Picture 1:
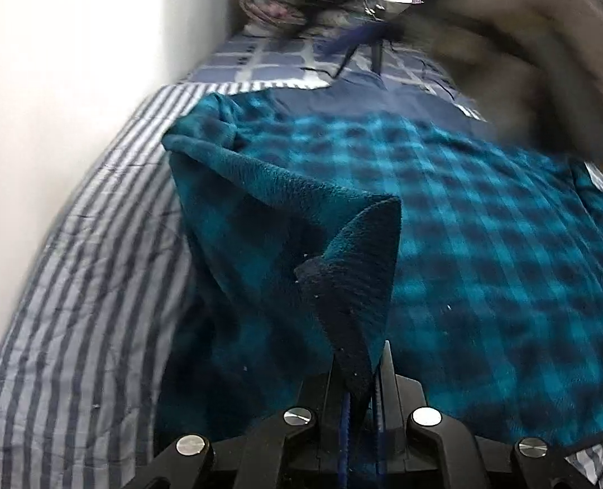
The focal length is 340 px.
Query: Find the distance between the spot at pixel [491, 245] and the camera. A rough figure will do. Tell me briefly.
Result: 34 centimetres.
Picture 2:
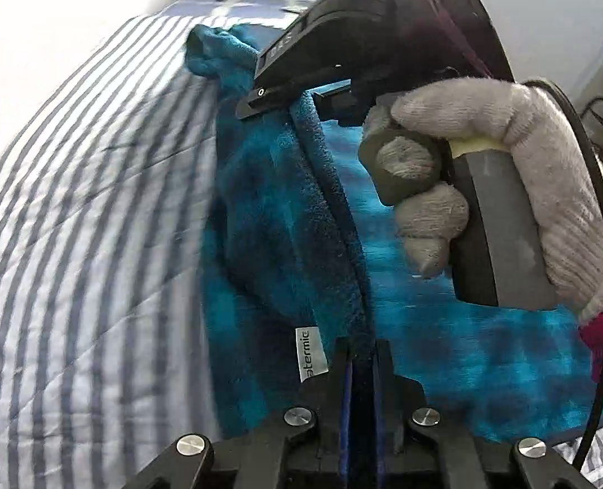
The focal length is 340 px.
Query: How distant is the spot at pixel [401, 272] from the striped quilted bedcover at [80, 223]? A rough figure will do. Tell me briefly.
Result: Roughly 26 centimetres in a straight line.
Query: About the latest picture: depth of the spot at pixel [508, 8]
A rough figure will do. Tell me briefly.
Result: Roughly 123 centimetres.
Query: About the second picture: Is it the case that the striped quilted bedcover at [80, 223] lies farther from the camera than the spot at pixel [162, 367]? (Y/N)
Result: Y.
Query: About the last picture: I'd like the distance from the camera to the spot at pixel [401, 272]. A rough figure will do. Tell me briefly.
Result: Roughly 23 centimetres.
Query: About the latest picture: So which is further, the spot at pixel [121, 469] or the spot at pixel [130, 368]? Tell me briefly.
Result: Farther: the spot at pixel [130, 368]
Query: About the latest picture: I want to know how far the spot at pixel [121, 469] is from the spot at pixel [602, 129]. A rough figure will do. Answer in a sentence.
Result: My estimate is 266 centimetres.
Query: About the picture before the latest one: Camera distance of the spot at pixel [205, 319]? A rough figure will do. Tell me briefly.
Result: About 26 centimetres from the camera.
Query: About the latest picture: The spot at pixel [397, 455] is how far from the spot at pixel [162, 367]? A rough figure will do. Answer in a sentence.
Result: My estimate is 16 centimetres.
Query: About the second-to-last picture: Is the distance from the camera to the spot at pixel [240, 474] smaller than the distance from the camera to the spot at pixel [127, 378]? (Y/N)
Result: Y.
